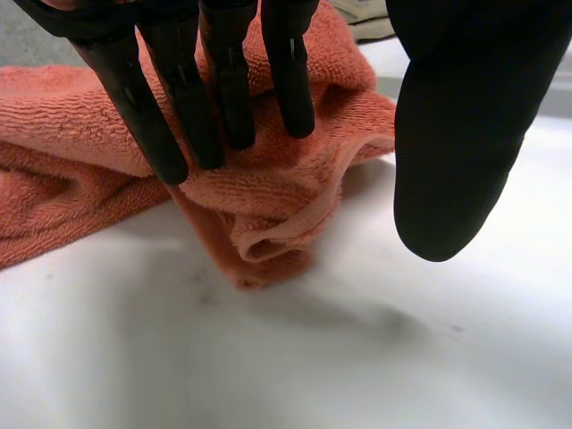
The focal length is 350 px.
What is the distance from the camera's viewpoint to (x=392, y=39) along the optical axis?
57.4 cm

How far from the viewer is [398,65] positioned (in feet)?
1.430

